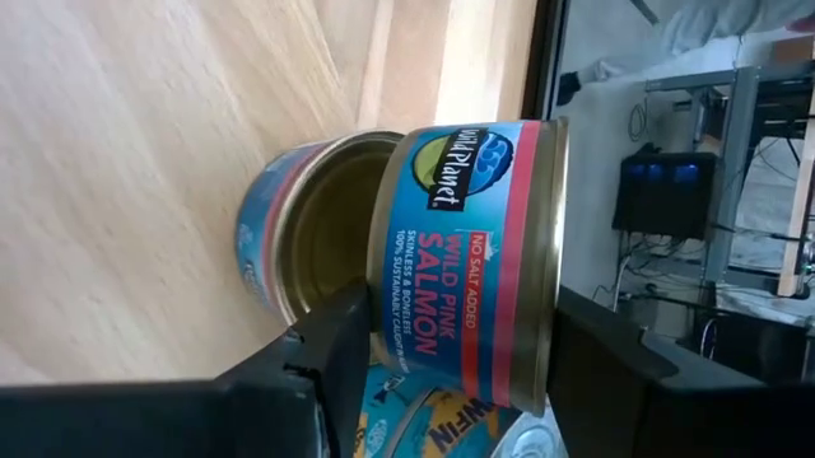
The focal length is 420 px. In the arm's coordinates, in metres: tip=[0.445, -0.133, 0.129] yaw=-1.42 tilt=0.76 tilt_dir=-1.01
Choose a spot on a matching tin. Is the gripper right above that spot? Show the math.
Matching tin: at (299, 242)
Spot straight below the gripper: (290, 257)
Gap right in the picture ≈ -0.018 m (measured parallel to the ground, though from here the point appears right of the landing spot)
Gap up in the picture ≈ 0.012 m
Picture right, in the arm's axes = (cos(yaw), sin(yaw)) = (cos(-1.42), sin(-1.42)) = (0.150, -0.989)
Picture up, in the arm's axes = (-sin(yaw), cos(yaw)) = (0.989, 0.150)
Move = gap right * picture right + gap up * picture up = -0.018 * (0.150, -0.989) + 0.012 * (0.989, 0.150) = (0.009, 0.020) m
Goal = tip + move = (0.445, -0.133) + (0.009, 0.020) = (0.454, -0.113) m
Length of the move = sqrt(0.009^2 + 0.020^2) = 0.022 m
Lined up (within 0.02 m)? 0.022 >= 0.02, so no
